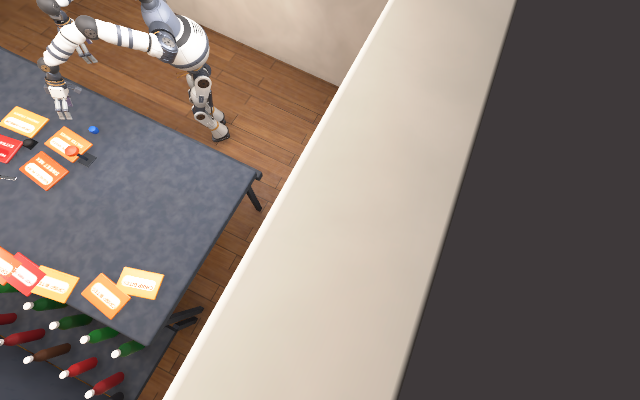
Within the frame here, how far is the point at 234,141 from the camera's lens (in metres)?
2.341

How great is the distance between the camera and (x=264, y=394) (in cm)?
18.8

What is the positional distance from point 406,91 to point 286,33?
2.540m

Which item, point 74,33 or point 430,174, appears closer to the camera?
point 430,174

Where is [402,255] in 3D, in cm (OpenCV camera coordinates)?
(7.7, 5.2, 23.0)

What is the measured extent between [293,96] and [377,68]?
245.8 centimetres

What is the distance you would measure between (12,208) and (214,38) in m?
2.338

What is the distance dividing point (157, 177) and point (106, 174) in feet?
0.880

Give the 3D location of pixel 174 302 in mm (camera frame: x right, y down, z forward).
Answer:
(-708, 499, 1202)

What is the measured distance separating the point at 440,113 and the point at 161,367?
2.336 metres

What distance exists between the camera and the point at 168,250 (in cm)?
126.6

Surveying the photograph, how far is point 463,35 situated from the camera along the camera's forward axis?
1.064 feet

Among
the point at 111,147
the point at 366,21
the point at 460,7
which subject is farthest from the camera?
the point at 366,21

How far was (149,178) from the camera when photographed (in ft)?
4.495

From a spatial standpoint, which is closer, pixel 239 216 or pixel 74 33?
pixel 74 33

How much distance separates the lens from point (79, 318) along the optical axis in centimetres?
140.0

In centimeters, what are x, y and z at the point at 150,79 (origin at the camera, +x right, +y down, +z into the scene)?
(-169.2, -120.3, 246.6)

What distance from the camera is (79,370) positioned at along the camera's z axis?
130.6 cm

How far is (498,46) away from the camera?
32.4cm

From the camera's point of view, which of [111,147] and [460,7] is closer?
[460,7]

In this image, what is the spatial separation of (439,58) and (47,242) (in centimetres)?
180.6

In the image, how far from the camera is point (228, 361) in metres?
0.193

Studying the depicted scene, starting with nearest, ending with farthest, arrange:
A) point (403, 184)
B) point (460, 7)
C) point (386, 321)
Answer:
point (386, 321), point (403, 184), point (460, 7)
